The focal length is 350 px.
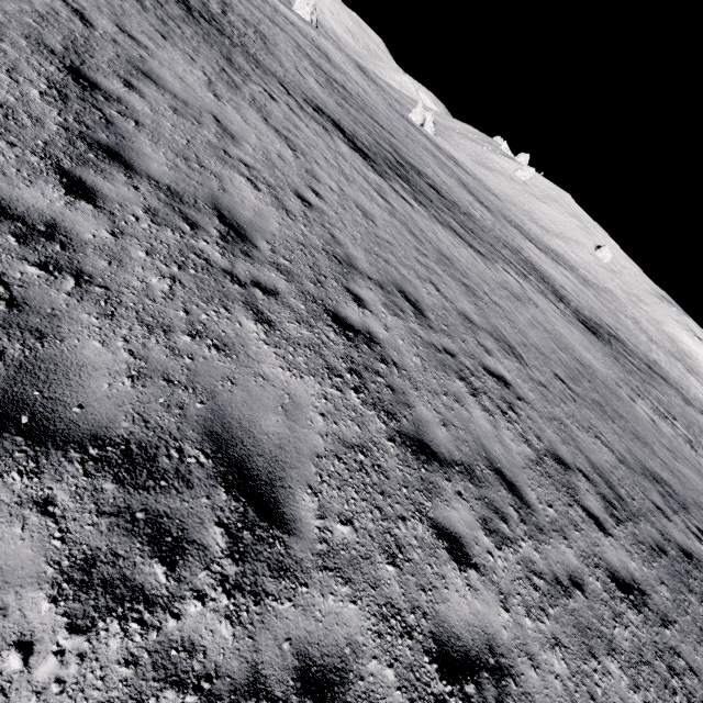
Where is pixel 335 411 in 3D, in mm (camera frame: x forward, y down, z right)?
(4137, 705, -187)

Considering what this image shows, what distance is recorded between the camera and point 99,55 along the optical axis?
259 inches

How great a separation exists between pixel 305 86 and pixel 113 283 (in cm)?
2236

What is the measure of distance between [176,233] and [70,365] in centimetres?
245

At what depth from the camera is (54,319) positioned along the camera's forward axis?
2865 millimetres

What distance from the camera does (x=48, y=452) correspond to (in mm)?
2281

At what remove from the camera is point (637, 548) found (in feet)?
21.3

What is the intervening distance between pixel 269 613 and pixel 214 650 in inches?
15.6

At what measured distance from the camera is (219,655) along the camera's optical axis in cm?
214

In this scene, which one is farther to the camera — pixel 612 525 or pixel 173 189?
pixel 612 525

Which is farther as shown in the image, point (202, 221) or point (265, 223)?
point (265, 223)

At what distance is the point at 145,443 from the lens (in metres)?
2.67

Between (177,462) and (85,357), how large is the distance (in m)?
1.14

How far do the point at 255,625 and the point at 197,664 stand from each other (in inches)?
15.2

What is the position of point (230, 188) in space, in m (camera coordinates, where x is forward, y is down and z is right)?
(6.27, -2.91, -2.17)

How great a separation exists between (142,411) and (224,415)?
2.19ft

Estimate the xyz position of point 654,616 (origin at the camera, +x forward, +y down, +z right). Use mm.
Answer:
(5312, 4009, 4574)

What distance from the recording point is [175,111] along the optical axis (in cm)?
702

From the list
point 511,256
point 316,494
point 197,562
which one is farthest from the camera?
point 511,256

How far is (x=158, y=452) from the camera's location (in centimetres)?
269

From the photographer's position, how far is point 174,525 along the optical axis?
2.44 metres

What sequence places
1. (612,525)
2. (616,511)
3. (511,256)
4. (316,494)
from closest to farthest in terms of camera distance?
1. (316,494)
2. (612,525)
3. (616,511)
4. (511,256)

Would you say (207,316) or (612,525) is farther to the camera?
(612,525)
